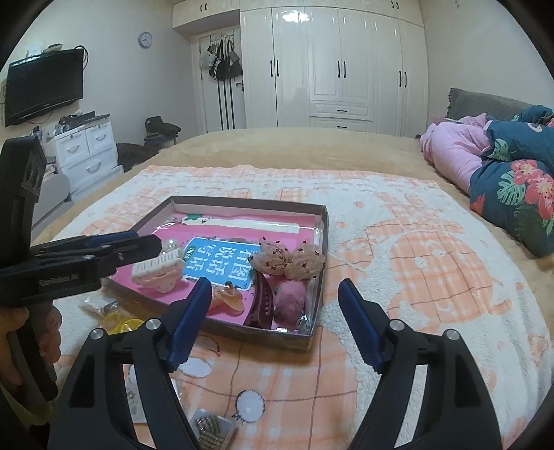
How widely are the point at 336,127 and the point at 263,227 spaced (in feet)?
7.978

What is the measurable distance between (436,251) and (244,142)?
38.55 inches

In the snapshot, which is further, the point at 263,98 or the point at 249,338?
the point at 263,98

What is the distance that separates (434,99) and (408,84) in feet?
1.224

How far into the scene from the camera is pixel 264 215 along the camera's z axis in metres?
0.363

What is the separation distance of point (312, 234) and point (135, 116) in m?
2.424

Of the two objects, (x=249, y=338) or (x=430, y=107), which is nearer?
(x=249, y=338)

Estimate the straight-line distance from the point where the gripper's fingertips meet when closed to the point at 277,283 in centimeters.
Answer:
9.6

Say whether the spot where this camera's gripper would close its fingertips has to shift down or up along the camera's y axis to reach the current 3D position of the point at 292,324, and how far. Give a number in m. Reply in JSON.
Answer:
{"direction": "down", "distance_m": 0.057}

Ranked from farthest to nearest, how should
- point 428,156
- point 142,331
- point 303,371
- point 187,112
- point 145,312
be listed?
1. point 187,112
2. point 428,156
3. point 145,312
4. point 303,371
5. point 142,331

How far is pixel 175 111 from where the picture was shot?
2.392m

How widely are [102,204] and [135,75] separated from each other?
214.9 cm

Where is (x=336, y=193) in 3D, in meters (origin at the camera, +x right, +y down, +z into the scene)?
(0.132, -0.074, 0.437)

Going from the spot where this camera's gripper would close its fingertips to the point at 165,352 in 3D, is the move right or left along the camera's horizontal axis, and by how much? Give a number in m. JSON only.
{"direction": "left", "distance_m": 0.041}

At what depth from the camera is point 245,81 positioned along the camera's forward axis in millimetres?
2143

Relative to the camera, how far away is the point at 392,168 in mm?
647

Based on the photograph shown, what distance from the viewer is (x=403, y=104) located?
1.939 meters

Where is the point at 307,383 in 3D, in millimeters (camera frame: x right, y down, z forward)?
(28, 133, 145)

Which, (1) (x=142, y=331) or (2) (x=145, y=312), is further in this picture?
(2) (x=145, y=312)

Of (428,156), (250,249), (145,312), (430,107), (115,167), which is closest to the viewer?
(145,312)

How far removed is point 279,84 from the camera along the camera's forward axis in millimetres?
2127

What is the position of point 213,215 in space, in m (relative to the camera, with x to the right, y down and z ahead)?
(-0.116, -0.023, 0.387)

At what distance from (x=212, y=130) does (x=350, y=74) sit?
223.5 centimetres

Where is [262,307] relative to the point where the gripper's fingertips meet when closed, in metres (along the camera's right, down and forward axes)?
(-0.013, 0.038, 0.061)

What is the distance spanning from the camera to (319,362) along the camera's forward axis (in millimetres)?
162

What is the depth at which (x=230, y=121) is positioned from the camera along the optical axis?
2.932 m

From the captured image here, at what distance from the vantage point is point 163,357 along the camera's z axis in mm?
58
